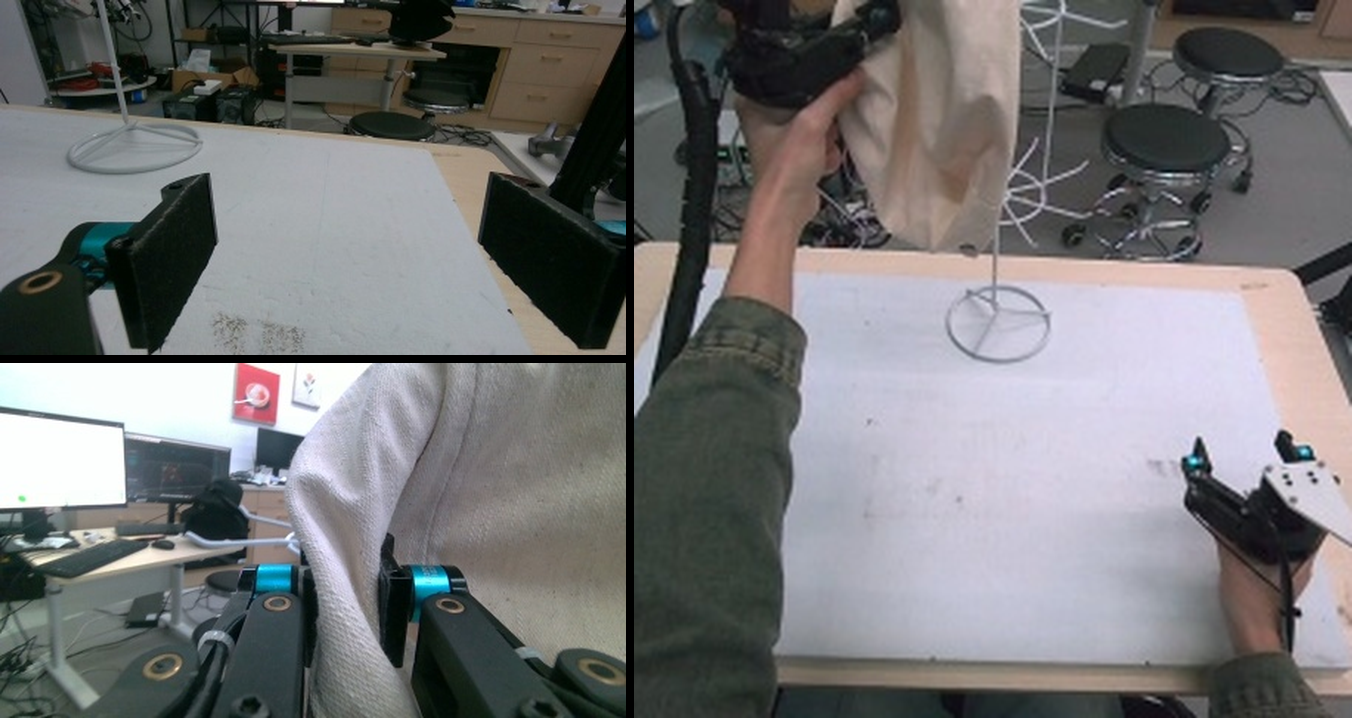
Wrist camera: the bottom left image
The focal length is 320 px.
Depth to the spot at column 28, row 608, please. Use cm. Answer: 194.6
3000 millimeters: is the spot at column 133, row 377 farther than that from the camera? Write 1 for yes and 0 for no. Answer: 0
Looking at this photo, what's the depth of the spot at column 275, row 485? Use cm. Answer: 292.3
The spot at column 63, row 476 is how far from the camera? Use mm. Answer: 1209
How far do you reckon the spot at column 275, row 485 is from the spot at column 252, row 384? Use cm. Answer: 96.1
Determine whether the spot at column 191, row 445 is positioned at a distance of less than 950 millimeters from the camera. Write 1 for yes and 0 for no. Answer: 0
